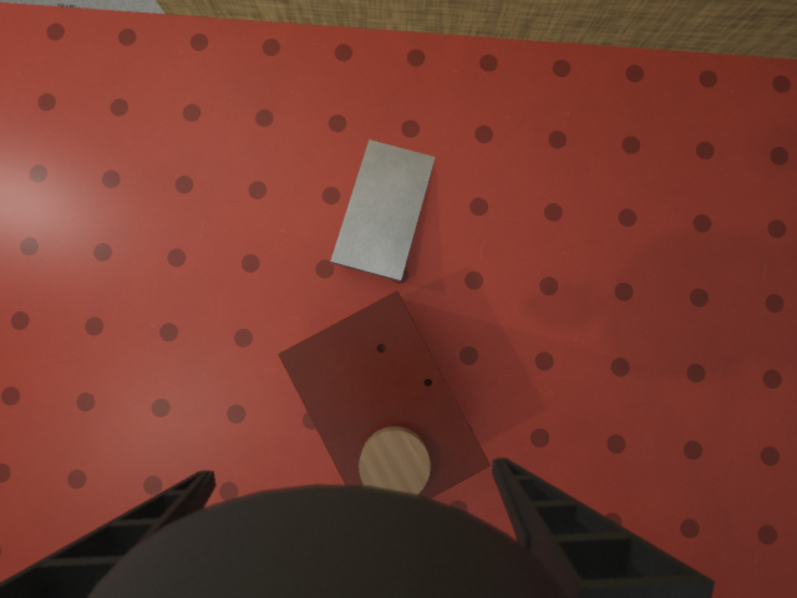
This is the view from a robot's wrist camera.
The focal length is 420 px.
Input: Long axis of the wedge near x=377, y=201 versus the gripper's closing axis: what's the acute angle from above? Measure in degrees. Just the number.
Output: 73
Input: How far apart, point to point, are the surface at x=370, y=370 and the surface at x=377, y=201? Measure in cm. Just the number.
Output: 13.4
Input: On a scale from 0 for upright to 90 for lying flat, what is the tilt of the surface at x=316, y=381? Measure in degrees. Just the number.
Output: 90
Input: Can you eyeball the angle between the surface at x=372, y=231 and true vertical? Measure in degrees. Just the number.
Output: 81
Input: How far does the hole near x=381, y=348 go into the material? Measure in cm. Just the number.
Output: 0.4
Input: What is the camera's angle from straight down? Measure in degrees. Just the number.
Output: 3
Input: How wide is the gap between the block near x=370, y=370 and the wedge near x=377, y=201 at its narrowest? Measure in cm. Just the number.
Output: 1.1
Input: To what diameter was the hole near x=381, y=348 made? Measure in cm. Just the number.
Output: 0.5
